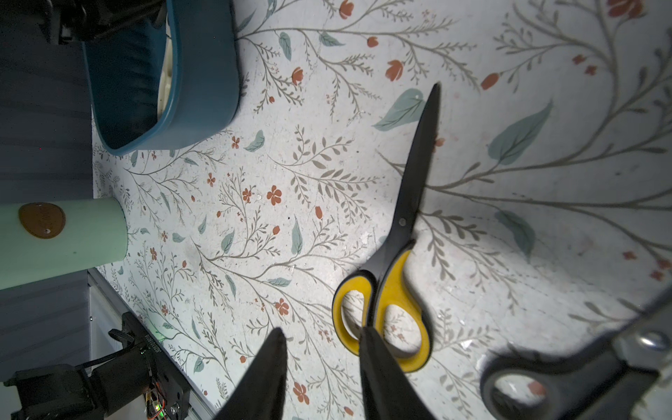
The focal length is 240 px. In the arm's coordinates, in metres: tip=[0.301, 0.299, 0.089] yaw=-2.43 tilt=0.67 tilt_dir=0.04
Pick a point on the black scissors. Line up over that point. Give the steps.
Black scissors: at (376, 280)
Where the gripper would land: (382, 283)
Error right in the picture ≈ -0.007 m
Error up in the picture ≈ -0.002 m
Picture right, in the arm's axes = (cos(yaw), sin(yaw)) = (cos(-2.43), sin(-2.43)) = (-0.757, -0.653)
Picture up, in the arm's axes = (-sin(yaw), cos(yaw)) = (0.653, -0.757)
Move = error right * picture right + error up * picture up = -0.007 * (-0.757, -0.653) + (-0.002) * (0.653, -0.757) = (0.004, 0.006) m
Goal = tip + move = (0.301, 0.299) + (0.004, 0.006) = (0.305, 0.305) m
Length of the move = sqrt(0.004^2 + 0.006^2) = 0.007 m
Lined up before the move (within 0.02 m)? 0.007 < 0.02, so yes
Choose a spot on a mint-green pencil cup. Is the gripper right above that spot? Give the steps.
Mint-green pencil cup: at (59, 238)
Where the gripper would land: (382, 283)
Error right in the picture ≈ -0.425 m
Error up in the picture ≈ -0.009 m, ignoring height (the point only appears above the landing spot because of the viewpoint)
Picture right, in the arm's axes = (cos(yaw), sin(yaw)) = (cos(-2.43), sin(-2.43)) = (-0.757, -0.653)
Picture up, in the arm's axes = (-sin(yaw), cos(yaw)) = (0.653, -0.757)
Move = error right * picture right + error up * picture up = -0.425 * (-0.757, -0.653) + (-0.009) * (0.653, -0.757) = (0.316, 0.284) m
Goal = tip + move = (0.301, 0.299) + (0.316, 0.284) = (0.617, 0.583) m
Length of the move = sqrt(0.316^2 + 0.284^2) = 0.425 m
Lined up (within 0.02 m)? 0.425 >= 0.02, so no
